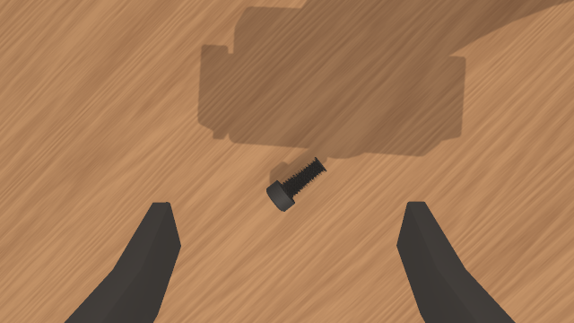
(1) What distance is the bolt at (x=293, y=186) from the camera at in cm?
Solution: Approximately 17 centimeters.
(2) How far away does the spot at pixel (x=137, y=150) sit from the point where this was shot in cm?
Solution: Roughly 19 centimeters.
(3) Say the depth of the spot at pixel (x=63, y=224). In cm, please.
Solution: 20 centimeters from the camera.
